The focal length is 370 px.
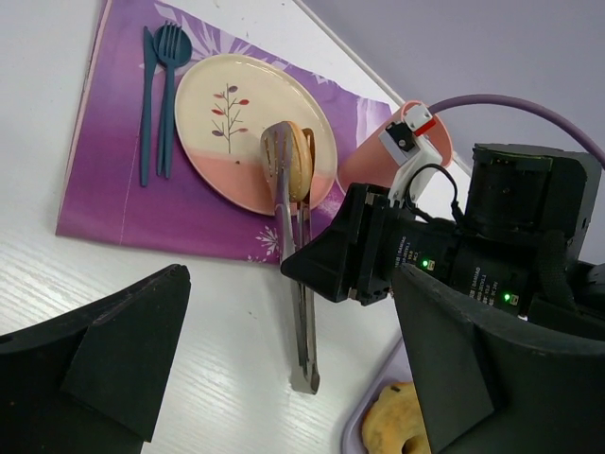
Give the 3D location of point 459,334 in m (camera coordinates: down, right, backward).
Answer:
(0.025, 0.038, -0.090)

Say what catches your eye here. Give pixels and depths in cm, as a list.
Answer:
- plate (217, 123): 40.1 cm
- bread (300, 163): 35.1 cm

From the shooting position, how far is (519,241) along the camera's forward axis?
0.227 m

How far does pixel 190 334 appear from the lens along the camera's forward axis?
1.067 ft

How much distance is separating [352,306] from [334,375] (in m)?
0.083

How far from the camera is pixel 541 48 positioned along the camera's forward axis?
0.539 m

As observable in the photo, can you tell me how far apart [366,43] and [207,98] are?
0.349 metres

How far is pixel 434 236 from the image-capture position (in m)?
0.266

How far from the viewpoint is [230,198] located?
37.5cm

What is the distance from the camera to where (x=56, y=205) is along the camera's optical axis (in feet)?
0.971

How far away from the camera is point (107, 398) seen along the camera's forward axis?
0.089 metres

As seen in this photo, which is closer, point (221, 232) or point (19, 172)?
point (19, 172)

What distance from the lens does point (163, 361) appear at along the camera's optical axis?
0.405 feet

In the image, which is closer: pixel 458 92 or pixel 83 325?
pixel 83 325

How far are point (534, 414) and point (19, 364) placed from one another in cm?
8.8

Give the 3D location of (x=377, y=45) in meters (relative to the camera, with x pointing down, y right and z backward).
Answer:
(-0.314, 0.122, -0.619)

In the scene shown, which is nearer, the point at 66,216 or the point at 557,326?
the point at 557,326

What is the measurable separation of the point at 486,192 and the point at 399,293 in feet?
0.425
